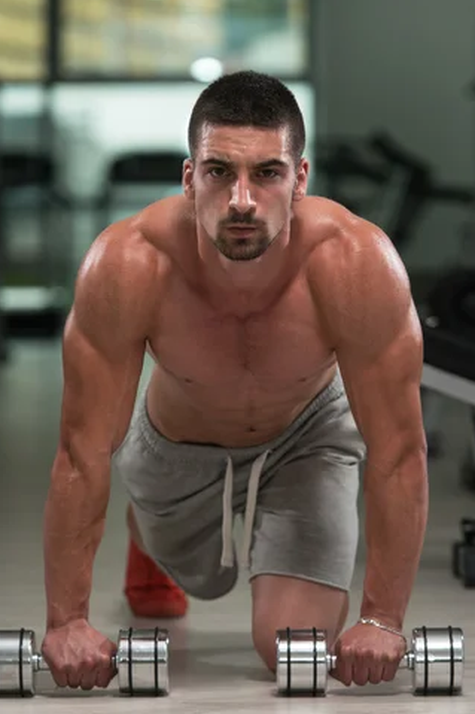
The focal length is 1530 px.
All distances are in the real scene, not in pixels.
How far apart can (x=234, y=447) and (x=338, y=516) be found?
198 mm

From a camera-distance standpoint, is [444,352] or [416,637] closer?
[416,637]

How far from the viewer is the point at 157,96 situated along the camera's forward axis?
11.5m

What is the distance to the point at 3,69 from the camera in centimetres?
1147

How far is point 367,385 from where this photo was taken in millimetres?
2099

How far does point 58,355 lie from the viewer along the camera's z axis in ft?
28.1

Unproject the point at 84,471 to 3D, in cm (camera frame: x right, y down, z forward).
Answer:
(-21, 16, 211)

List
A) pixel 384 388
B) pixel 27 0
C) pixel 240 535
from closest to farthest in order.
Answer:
pixel 384 388
pixel 240 535
pixel 27 0

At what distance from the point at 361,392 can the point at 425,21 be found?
9637 millimetres

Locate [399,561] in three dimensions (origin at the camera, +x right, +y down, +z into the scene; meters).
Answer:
(0.23, 0.29, 2.14)

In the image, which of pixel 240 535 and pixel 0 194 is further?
pixel 0 194

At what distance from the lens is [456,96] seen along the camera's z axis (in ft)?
37.2

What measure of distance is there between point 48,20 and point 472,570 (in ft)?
29.5

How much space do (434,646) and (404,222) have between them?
6.63 m

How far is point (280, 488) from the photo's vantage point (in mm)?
2437

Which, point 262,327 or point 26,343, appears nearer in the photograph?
point 262,327

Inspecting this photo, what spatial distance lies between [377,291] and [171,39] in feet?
32.3

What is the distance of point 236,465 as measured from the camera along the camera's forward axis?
7.95 feet

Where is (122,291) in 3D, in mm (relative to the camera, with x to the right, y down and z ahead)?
(-156, -89, 2077)

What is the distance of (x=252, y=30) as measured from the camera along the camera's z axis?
11579 millimetres

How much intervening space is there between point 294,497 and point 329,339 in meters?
0.37

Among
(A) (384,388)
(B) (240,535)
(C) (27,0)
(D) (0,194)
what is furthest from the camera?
(C) (27,0)

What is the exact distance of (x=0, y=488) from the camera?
418 centimetres
